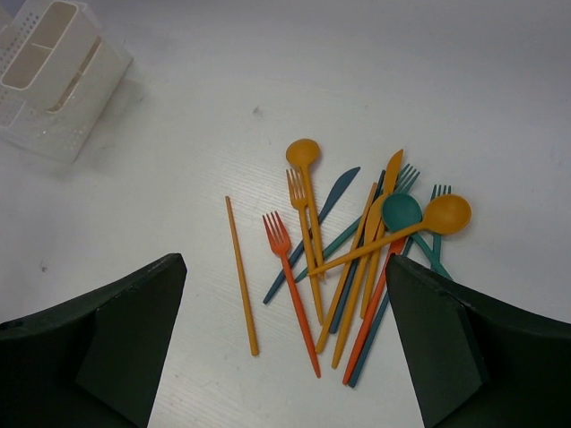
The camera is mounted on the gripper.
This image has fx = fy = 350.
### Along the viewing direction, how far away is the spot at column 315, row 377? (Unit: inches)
Looks like 13.7 in.

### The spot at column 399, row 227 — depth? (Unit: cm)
About 36.7 cm.

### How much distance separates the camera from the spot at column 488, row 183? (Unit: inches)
The depth is 14.5 in.

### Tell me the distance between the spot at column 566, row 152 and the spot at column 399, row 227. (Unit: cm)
Approximately 18.6 cm.

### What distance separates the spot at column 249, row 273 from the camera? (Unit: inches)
I'd estimate 15.6 in.

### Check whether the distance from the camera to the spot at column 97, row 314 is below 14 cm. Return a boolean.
True

